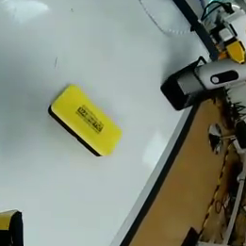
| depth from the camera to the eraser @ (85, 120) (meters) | 0.270 |
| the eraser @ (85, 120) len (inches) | 4.4 |
